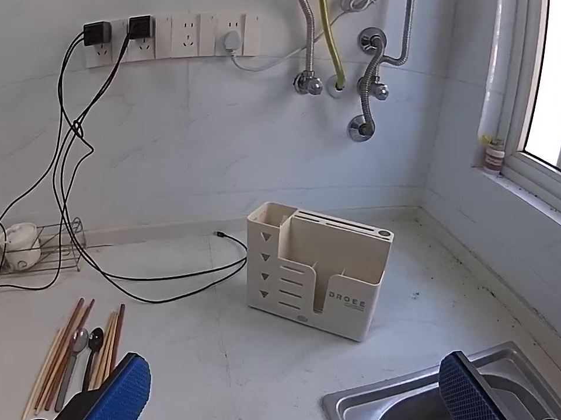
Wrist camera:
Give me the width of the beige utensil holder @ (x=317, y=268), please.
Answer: Looks like 20.6 centimetres.
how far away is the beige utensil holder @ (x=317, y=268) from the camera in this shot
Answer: Maybe 57.1 centimetres.
